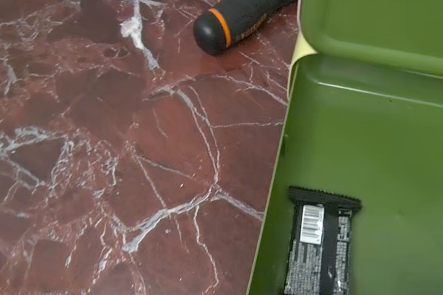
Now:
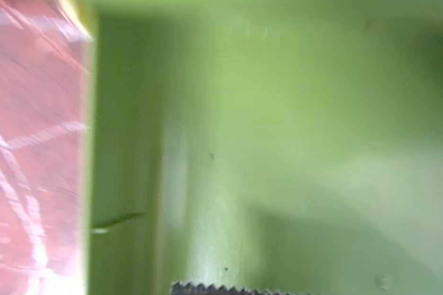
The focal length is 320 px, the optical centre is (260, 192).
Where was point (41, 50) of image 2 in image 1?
[238, 92]
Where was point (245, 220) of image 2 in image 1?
[327, 172]
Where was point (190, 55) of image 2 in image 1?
[310, 99]
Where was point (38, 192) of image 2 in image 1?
[222, 149]
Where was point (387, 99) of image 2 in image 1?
[399, 131]
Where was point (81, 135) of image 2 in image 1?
[248, 128]
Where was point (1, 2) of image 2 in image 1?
[223, 71]
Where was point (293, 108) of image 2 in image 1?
[355, 128]
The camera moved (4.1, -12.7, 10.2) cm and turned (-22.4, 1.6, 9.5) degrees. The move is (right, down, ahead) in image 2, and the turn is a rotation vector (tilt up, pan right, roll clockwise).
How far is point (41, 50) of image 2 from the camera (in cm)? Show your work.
In image 1: (238, 92)
Lens distortion: small, but non-square pixels can throw off triangulation
Depth by eye ≈ 13.4 cm
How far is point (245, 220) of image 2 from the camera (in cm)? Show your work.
In image 1: (327, 172)
Lens distortion: small
With the camera's turn undone = (327, 172) rotated by (22.4, -1.6, -9.5) degrees = (309, 25)
Shift in y = 25 − 220 = -195 px
Pixels from centre = 25 − 192 = -167 px
Depth = (focal length × move down − pixels from centre × move ahead) ÷ shift = (320 × (-12.7) − (-167) × 10.2) ÷ (-195) = (-4064 − (-1703.4)) ÷ (-195) = -2360.6 ÷ (-195) = 12.1 cm
